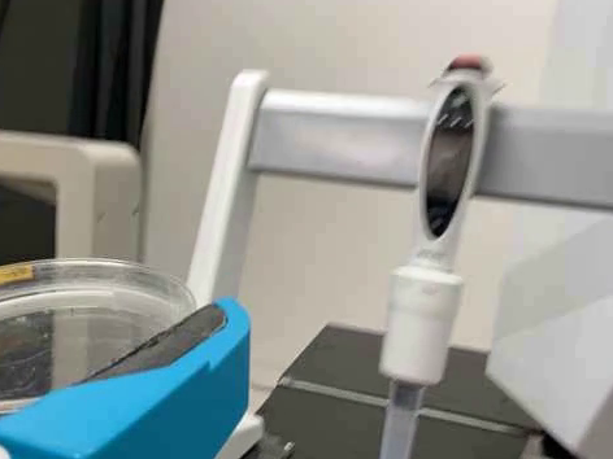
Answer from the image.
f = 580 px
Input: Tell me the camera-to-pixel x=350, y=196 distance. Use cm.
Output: 94.2 cm
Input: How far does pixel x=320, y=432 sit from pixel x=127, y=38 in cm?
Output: 80.4 cm
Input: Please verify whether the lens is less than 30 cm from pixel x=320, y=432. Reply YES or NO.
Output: NO
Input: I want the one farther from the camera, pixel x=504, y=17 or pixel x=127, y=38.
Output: pixel x=127, y=38
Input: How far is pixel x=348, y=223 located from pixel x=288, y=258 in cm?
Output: 11.5 cm
